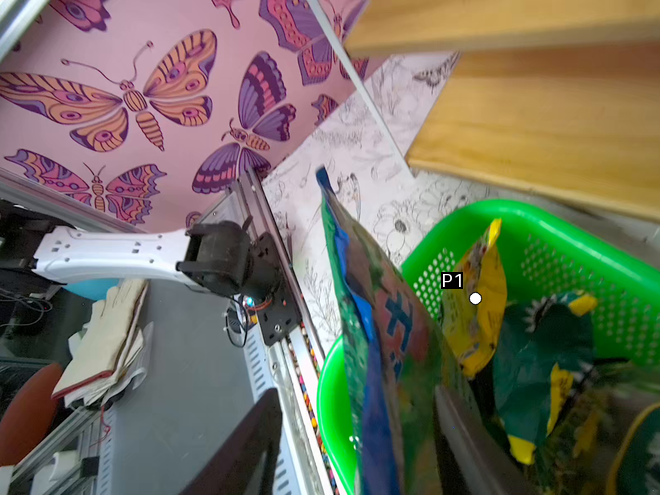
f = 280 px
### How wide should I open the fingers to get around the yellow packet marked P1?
5.2 centimeters

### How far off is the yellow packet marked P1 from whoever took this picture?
20.5 centimeters

